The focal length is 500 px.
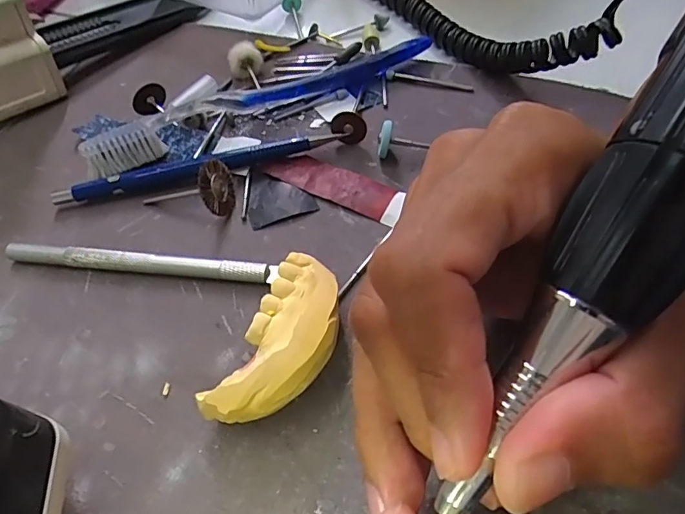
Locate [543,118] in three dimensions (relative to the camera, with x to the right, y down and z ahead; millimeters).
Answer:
(44, -30, 109)

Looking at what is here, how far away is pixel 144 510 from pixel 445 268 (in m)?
0.132

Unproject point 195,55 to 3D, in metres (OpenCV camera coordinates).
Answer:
(-0.088, -0.121, 0.299)

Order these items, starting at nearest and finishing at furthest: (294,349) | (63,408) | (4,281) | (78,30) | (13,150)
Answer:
(294,349), (63,408), (4,281), (13,150), (78,30)

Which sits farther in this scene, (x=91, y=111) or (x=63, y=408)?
(x=91, y=111)

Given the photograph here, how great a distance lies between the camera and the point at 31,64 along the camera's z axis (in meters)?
0.262

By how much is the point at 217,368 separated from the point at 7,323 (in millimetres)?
92

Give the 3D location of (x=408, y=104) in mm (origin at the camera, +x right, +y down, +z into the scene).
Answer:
(35, -80, 264)

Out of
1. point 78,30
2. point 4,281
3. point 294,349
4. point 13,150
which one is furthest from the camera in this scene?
point 78,30

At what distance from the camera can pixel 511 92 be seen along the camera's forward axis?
10.24 inches

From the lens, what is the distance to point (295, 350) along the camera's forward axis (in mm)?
161

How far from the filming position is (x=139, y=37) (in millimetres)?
306

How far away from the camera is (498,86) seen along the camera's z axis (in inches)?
10.37

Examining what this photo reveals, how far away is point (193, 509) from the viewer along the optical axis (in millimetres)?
159

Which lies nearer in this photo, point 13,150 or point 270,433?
point 270,433

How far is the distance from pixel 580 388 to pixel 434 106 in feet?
0.647

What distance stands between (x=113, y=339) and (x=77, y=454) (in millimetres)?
43

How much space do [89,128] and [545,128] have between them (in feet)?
0.787

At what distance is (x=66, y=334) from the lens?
199 millimetres

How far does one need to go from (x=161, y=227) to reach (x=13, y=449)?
0.383 ft

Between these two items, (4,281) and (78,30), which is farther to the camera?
(78,30)

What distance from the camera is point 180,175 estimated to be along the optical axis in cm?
23.8

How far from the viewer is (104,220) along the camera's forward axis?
0.231 meters
